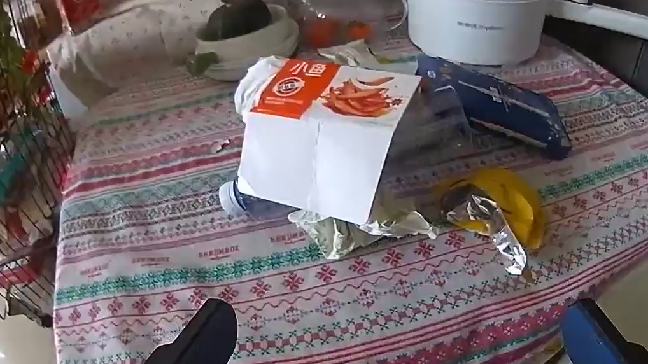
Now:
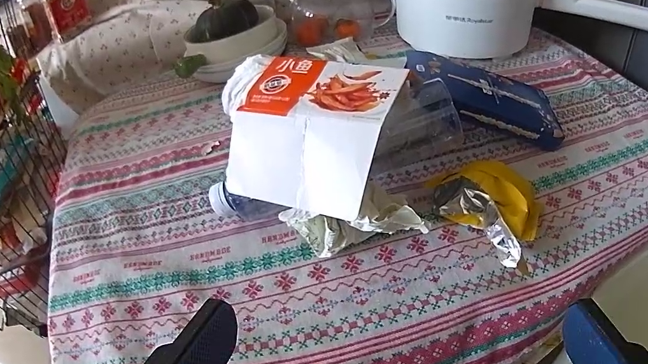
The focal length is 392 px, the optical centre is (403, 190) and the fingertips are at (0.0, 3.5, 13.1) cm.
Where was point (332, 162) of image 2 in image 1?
[344, 166]
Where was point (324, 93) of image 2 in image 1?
[337, 98]
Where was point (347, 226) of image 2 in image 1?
[356, 229]
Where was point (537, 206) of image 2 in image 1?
[543, 214]
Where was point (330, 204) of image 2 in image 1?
[341, 207]
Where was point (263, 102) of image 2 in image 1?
[276, 104]
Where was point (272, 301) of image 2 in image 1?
[280, 301]
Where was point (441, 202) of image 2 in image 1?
[448, 207]
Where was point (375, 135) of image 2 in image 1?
[388, 141]
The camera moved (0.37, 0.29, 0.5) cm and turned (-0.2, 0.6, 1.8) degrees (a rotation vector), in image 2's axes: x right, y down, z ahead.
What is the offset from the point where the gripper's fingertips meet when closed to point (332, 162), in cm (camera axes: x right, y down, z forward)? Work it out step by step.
In image 1: (344, 166)
Lens distortion: small
Without the rotation = (344, 166) rotated by (0.2, -0.6, -1.8) degrees = (339, 167)
Parallax in x = 339 - 332 = 7 px, too small to triangulate
Depth by eye ≈ 26.0 cm
Right of the camera = (x - centre x) × depth / focal length = (332 - 403) × 26.0 / 392 = -4.7 cm
Down from the camera = (y - centre y) × depth / focal length = (162 - 190) × 26.0 / 392 = -1.9 cm
From the fingertips = (right, down, depth) - fingertips = (-4.7, -1.9, 26.0) - (0.0, 3.5, 13.1) = (-4.7, -5.4, 12.9) cm
Is that point where the fingertips would close? no
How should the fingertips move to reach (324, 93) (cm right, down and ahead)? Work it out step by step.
In image 1: (337, 98)
Lens distortion: small
Without the rotation = (337, 98) rotated by (0.2, -0.6, -1.8) degrees = (330, 99)
Parallax in x = 330 - 324 = 6 px, too small to triangulate
Depth by eye ≈ 27.8 cm
Right of the camera ≈ -5.8 cm
Down from the camera ≈ -7.1 cm
From the fingertips = (right, down, depth) - fingertips = (-5.8, -7.1, 27.8) - (0.0, 3.5, 13.1) = (-5.8, -10.6, 14.7) cm
Is that point where the fingertips would close? no
